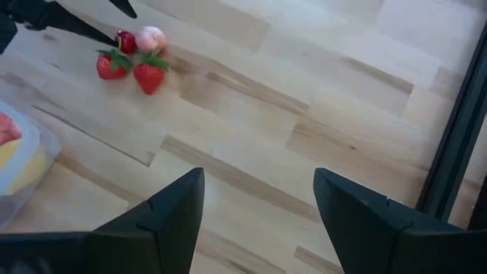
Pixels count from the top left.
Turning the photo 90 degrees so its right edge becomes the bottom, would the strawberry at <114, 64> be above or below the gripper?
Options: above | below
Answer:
above
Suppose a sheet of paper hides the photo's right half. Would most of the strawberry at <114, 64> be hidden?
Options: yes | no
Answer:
no
